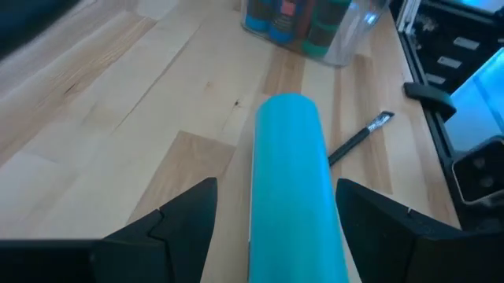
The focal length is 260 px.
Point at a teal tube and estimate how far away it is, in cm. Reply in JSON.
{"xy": [296, 248], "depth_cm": 11.6}
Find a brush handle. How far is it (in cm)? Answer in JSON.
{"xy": [336, 156], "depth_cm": 21.5}
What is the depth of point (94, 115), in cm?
19.6
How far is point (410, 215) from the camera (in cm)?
7.1
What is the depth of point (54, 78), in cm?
21.1
